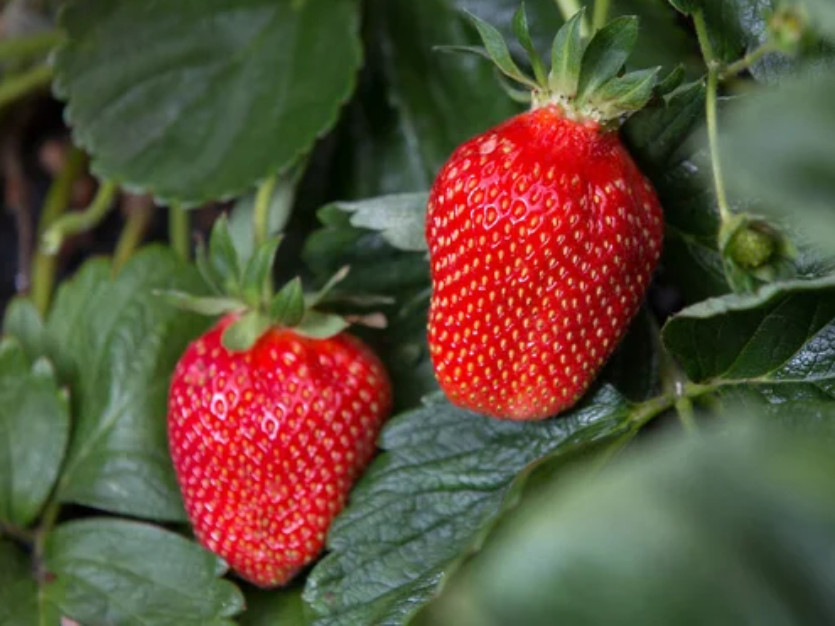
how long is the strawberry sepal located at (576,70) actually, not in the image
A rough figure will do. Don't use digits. Thirty-three millimetres.
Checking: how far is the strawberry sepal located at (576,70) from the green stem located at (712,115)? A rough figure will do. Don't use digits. Twenty millimetres.
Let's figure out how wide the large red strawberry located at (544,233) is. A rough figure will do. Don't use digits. Thirty-two millimetres.
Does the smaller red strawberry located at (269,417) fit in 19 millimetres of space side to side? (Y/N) N.
